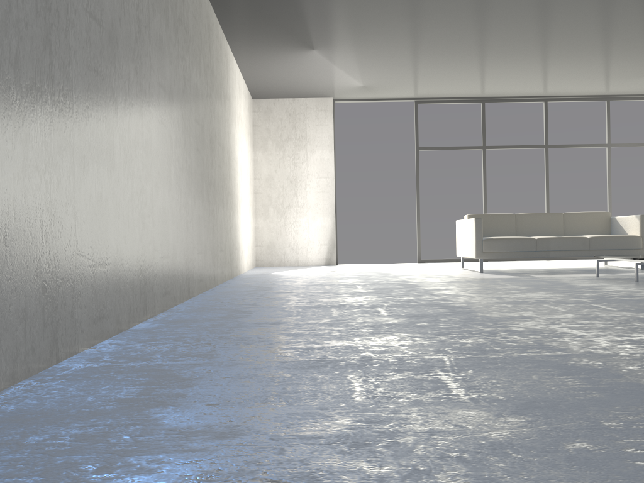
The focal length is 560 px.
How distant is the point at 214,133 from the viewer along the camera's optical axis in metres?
5.00

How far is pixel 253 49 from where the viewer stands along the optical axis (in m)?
6.13

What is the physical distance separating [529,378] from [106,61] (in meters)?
2.06

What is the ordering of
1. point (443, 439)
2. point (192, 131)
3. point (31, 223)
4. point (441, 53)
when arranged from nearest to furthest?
point (443, 439), point (31, 223), point (192, 131), point (441, 53)

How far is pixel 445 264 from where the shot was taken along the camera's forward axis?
26.1 ft

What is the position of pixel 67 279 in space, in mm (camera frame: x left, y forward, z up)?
(893, 1958, -134)

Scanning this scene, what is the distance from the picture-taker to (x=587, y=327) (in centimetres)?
238

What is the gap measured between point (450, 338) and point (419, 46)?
4.74 metres

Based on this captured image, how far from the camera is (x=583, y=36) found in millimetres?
5929

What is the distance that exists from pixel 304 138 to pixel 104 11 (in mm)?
6004

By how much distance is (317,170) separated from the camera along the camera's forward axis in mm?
8307

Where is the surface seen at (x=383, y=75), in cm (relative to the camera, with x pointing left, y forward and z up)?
(-80, 724, 215)

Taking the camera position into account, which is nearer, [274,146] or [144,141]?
[144,141]

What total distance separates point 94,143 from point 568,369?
1.90 metres

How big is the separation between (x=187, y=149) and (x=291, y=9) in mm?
2027

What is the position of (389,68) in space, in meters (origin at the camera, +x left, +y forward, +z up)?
(-0.84, 6.92, 2.15)

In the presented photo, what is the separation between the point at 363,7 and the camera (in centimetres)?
509

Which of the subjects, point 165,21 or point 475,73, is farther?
point 475,73

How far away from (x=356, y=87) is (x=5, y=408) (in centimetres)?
702

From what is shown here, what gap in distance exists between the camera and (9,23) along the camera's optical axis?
161cm

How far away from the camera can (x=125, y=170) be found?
102 inches

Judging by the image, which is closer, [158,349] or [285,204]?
[158,349]

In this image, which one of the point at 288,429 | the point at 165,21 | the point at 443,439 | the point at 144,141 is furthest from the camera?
the point at 165,21
